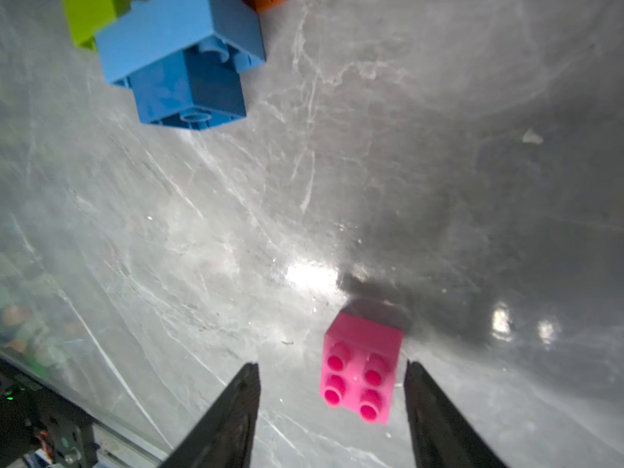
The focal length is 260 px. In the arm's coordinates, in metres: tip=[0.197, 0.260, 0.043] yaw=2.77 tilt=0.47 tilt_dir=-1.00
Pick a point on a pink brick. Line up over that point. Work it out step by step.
Pink brick: pixel (360, 343)
Where the gripper would land: (338, 354)
Offset right in the image ~ 0.008 m
Offset up in the image ~ 0.004 m
Image right, in the arm's axes = (cos(yaw), sin(yaw)) = (cos(2.77), sin(2.77)) = (-0.932, 0.363)
Image up, in the arm's axes = (-sin(yaw), cos(yaw)) = (-0.363, -0.932)
Move = offset right * image right + offset up * image up = 0.008 * (-0.932, 0.363) + 0.004 * (-0.363, -0.932) = (-0.009, -0.001) m
Goal = tip + move = (0.197, 0.260) + (-0.009, -0.001) = (0.188, 0.259) m
Length of the move = sqrt((-0.009)**2 + (-0.001)**2) = 0.009 m
Lined up already (within 0.02 m)? 0.009 < 0.02, so yes
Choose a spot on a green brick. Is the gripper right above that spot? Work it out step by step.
Green brick: pixel (90, 15)
Where the gripper would land: (338, 354)
Offset right in the image ~ -0.103 m
Offset up in the image ~ 0.125 m
Image right, in the arm's axes = (cos(yaw), sin(yaw)) = (cos(2.77), sin(2.77)) = (-0.932, 0.363)
Image up, in the arm's axes = (-sin(yaw), cos(yaw)) = (-0.363, -0.932)
Move = offset right * image right + offset up * image up = -0.103 * (-0.932, 0.363) + 0.125 * (-0.363, -0.932) = (0.051, -0.154) m
Goal = tip + move = (0.197, 0.260) + (0.051, -0.154) = (0.248, 0.106) m
Length of the move = sqrt(0.051**2 + (-0.154)**2) = 0.162 m
Lined up (within 0.02 m)? 0.162 >= 0.02, so no
